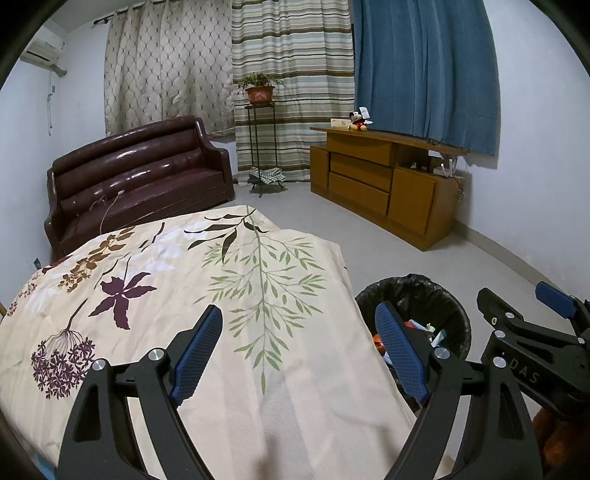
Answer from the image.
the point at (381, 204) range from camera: 1.55m
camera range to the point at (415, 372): 0.07m
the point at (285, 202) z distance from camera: 2.11m
